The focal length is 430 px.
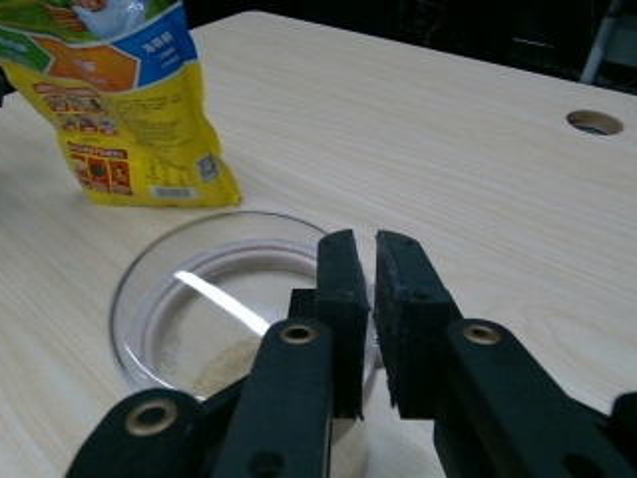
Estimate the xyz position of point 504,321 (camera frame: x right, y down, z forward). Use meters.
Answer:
(0.106, 0.047, 0.243)

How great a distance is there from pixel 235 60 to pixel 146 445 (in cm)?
55.7

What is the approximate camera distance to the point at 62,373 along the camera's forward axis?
23.1cm

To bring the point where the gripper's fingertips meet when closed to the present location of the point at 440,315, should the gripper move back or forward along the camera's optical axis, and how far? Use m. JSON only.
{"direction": "back", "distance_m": 0.037}

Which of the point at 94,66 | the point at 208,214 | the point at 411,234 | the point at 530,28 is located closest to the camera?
the point at 94,66

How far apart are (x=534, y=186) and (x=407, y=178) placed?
99 mm

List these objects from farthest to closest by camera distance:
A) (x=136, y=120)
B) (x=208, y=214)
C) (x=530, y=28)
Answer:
(x=530, y=28) > (x=208, y=214) > (x=136, y=120)

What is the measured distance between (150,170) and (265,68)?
0.895 ft

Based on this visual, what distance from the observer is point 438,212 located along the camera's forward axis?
0.315 metres

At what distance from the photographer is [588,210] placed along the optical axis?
1.020 feet

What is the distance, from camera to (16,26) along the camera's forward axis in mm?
242

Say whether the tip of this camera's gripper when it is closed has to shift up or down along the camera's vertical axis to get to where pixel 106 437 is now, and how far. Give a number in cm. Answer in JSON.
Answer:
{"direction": "down", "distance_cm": 1.8}

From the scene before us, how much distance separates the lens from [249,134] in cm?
40.7

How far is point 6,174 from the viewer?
37.3cm

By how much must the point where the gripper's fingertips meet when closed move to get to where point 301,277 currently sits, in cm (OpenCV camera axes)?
(-1.7, 0.8, 5.2)

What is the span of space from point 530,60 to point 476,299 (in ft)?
6.080

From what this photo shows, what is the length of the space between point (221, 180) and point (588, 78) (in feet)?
5.250

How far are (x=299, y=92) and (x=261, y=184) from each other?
0.558 ft

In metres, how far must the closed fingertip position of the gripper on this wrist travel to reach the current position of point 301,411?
0.061

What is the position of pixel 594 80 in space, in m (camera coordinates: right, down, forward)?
(0.950, -0.545, 1.458)

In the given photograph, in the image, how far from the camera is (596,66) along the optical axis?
1417mm

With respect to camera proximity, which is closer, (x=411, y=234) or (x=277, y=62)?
(x=411, y=234)

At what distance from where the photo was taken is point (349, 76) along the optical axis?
1.636 ft

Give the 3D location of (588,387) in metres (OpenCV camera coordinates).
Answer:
(0.135, 0.074, 0.212)

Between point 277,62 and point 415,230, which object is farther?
point 277,62

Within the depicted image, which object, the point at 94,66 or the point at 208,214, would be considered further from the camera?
the point at 208,214

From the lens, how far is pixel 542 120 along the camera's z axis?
0.409 meters
